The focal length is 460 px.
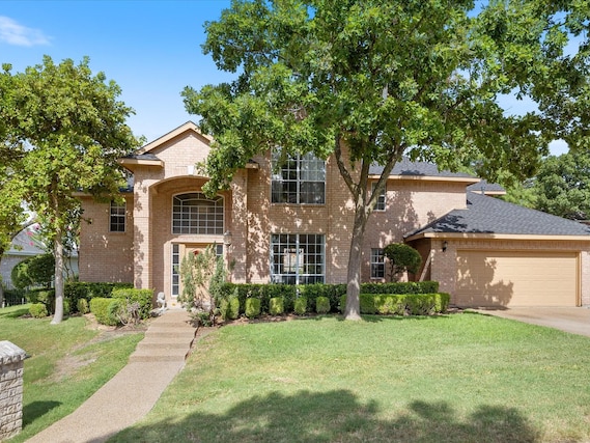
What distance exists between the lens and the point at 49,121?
46.5 ft

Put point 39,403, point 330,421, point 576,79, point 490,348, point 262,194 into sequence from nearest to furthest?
point 330,421
point 39,403
point 490,348
point 576,79
point 262,194

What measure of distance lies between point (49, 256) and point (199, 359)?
35.9 feet

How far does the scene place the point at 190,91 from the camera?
1308cm

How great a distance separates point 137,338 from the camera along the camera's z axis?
12039 mm

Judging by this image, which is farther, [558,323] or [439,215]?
[439,215]

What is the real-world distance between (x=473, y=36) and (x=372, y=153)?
12.3 feet

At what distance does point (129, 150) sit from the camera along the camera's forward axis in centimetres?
1598

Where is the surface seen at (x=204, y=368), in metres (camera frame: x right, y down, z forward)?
(-1.86, 3.04, 9.37)

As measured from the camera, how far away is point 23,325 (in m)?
15.0

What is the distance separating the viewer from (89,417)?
6935 mm

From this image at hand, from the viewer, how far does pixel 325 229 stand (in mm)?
17022

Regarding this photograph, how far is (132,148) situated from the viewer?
52.1 ft

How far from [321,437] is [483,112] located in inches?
380

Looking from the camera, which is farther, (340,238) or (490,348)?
(340,238)

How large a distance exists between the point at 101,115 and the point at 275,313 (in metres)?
8.57

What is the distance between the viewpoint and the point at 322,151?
1091 centimetres

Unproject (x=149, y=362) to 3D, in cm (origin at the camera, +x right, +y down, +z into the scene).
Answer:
(-327, 318, 1024)

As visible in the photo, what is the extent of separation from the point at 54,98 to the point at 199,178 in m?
5.16

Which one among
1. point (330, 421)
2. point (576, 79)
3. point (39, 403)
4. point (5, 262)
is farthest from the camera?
point (5, 262)

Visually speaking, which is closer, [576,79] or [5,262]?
[576,79]

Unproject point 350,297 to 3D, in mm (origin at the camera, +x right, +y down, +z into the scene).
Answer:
(1681, 2274, 13682)

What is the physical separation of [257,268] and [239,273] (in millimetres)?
993
